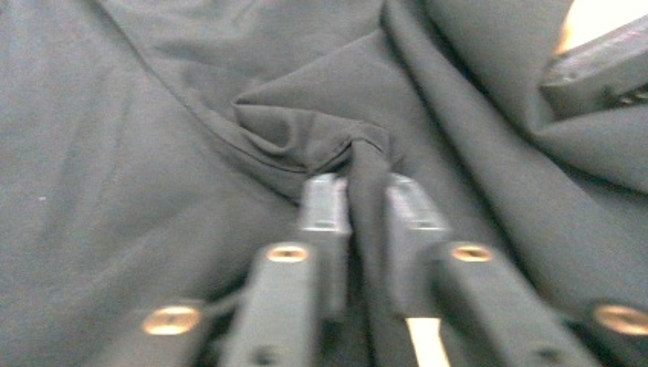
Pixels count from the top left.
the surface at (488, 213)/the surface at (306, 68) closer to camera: The surface at (488, 213)
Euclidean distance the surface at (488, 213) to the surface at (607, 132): 43mm
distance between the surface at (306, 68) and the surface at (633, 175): 128mm
